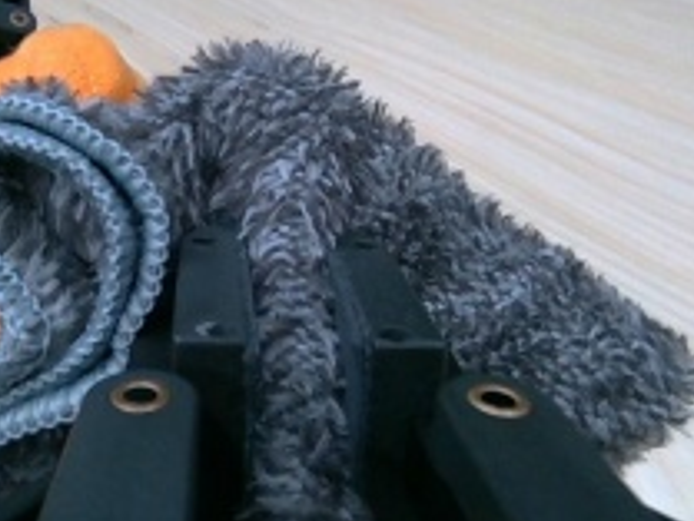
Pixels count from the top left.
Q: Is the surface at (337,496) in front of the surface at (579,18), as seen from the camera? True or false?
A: true
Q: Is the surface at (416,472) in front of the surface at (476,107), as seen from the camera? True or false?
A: true
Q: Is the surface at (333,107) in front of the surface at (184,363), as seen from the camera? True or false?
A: false
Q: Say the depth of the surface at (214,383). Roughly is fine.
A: 71 millimetres
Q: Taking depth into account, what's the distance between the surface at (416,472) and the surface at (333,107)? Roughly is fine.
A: 55 millimetres
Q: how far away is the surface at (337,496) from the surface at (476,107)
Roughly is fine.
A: 291 millimetres
